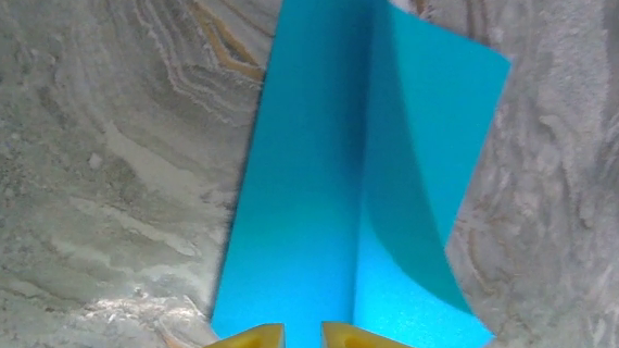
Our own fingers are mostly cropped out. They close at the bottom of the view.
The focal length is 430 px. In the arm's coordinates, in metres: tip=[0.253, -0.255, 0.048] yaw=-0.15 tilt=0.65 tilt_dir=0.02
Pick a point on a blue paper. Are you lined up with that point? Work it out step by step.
Blue paper: pixel (379, 99)
Where the gripper would land if lowered vertically: (229, 279)
Offset right in the image: about 0.052 m
Offset up in the image: about 0.044 m
Image right, in the arm's axes = (cos(yaw), sin(yaw)) = (cos(-0.15), sin(-0.15)) = (0.989, -0.149)
Image up, in the arm's axes = (-sin(yaw), cos(yaw)) = (0.149, 0.989)
Move = offset right * image right + offset up * image up = 0.052 * (0.989, -0.149) + 0.044 * (0.149, 0.989) = (0.058, 0.036) m
New position = tip + move = (0.253, -0.255) + (0.058, 0.036) = (0.311, -0.219) m
Length of the move = sqrt(0.058^2 + 0.036^2) = 0.068 m
Lined up (within 0.02 m)? 0.068 >= 0.02, so no
